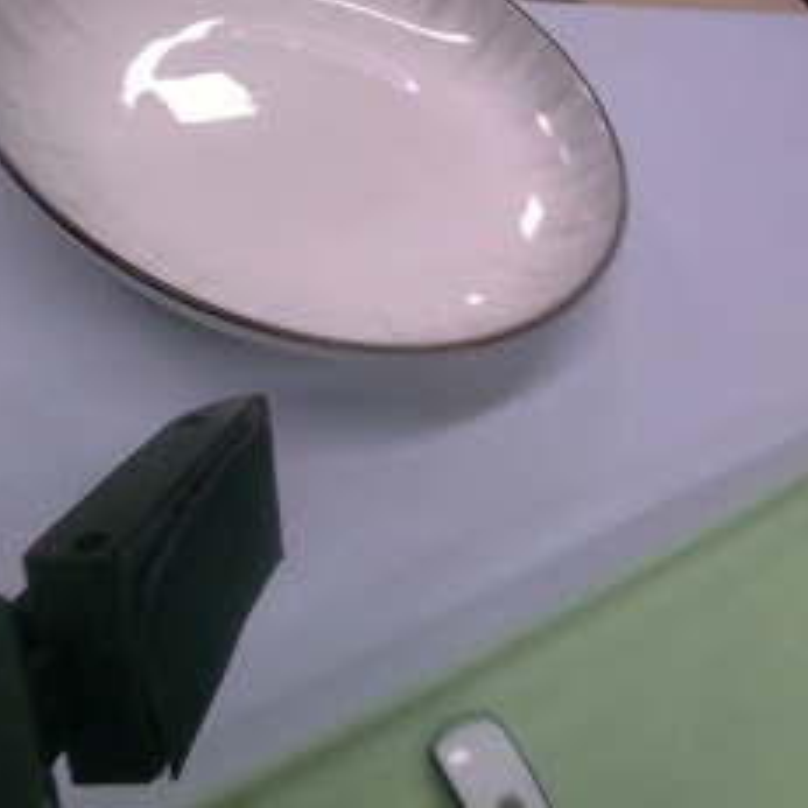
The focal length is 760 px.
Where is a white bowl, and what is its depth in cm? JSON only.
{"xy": [313, 138], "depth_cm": 23.5}
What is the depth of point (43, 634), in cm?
6.2
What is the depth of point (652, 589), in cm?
19.7
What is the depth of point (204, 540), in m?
0.08
